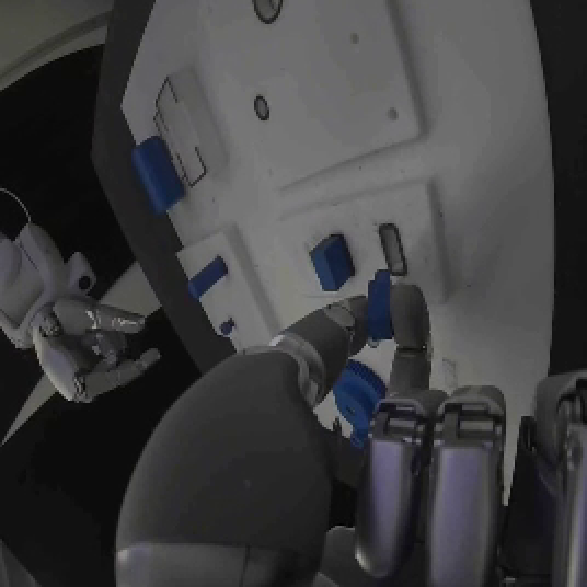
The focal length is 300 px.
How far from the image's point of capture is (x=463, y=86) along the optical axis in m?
0.096

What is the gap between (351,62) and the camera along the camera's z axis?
0.117 metres

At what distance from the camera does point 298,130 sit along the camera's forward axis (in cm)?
15.6

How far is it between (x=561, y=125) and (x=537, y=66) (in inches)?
0.81

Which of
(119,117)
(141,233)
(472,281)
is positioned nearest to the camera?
(472,281)

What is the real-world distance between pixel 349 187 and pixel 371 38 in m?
0.066

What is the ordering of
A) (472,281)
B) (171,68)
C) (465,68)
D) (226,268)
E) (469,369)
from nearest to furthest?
(465,68)
(472,281)
(469,369)
(171,68)
(226,268)

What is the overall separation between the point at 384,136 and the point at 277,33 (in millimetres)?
71

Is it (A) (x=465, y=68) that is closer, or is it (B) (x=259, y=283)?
(A) (x=465, y=68)

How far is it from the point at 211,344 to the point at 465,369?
461 millimetres

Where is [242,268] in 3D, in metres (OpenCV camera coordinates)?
(-0.047, -0.019, 0.272)

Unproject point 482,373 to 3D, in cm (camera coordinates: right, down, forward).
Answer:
(10.8, 3.4, 14.5)

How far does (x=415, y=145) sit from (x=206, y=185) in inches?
7.88

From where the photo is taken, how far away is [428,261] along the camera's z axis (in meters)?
0.134

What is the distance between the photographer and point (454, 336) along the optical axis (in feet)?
0.493

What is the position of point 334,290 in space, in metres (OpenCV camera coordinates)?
(0.023, -0.002, 0.170)

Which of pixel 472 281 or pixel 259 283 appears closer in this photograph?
pixel 472 281

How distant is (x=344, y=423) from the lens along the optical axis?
312 millimetres

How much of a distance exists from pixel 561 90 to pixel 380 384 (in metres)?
0.190

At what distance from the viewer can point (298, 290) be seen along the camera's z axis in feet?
0.748

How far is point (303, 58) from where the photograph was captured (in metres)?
0.133

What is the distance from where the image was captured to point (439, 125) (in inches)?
4.33

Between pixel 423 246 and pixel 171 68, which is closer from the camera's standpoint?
pixel 423 246
